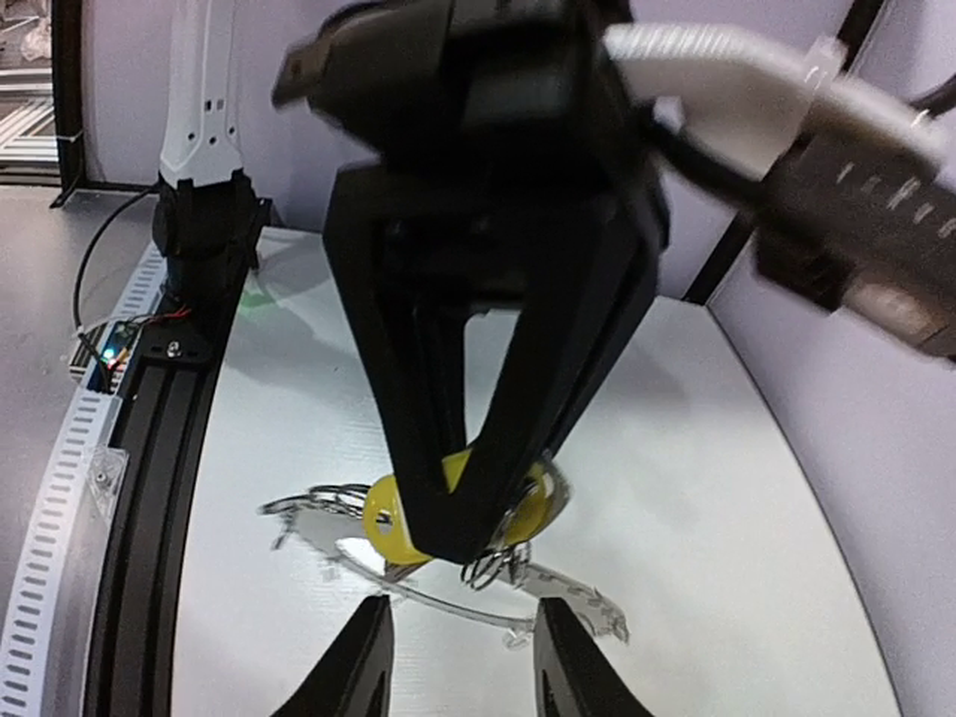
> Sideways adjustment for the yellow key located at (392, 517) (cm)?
left 1.7cm
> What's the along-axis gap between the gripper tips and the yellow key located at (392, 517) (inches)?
about 1.0in
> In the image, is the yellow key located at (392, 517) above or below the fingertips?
above
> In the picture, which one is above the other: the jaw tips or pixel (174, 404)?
pixel (174, 404)
